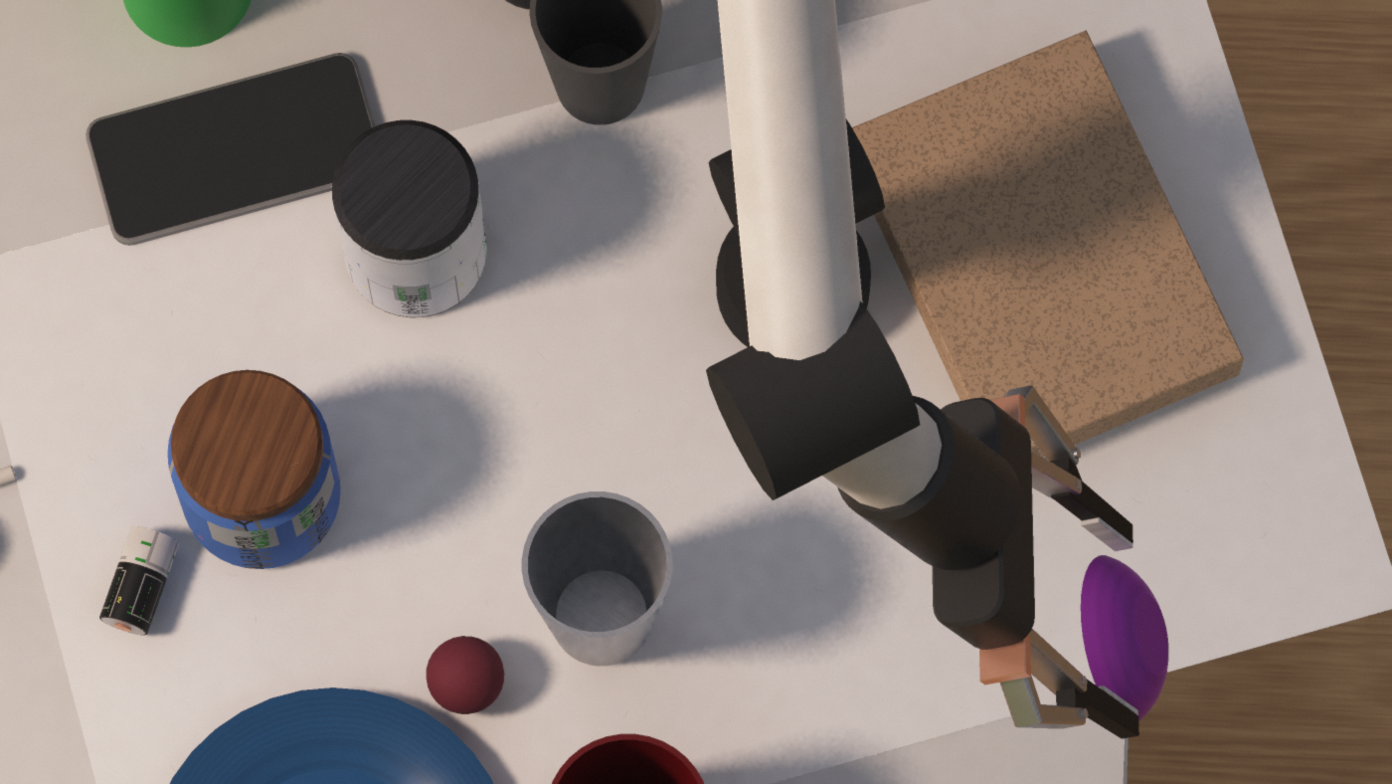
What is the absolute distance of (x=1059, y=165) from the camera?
3.083 m

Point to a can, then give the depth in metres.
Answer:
(410,218), 2.995 metres

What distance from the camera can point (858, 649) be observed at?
3047mm

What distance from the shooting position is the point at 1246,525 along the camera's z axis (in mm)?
3063

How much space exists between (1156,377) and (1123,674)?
0.435 metres

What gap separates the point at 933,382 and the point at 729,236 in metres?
0.130

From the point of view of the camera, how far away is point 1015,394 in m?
2.574

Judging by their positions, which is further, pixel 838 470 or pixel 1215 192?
pixel 1215 192

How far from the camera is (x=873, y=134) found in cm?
308.8

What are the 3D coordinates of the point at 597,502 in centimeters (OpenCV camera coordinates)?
(-4.9, 5.5, 296.4)

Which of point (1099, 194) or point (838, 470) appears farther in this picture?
point (1099, 194)

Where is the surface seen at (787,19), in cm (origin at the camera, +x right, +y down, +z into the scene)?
(3.6, -14.8, 236.8)

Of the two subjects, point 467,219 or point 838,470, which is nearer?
point 838,470

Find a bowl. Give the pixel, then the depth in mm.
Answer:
(1124,633), 2641 mm

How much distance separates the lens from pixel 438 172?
300.2 cm

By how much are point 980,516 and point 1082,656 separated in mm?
571

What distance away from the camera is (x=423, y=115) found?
312.6 centimetres

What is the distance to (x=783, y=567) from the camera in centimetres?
305.8

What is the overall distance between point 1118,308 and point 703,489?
0.761 feet
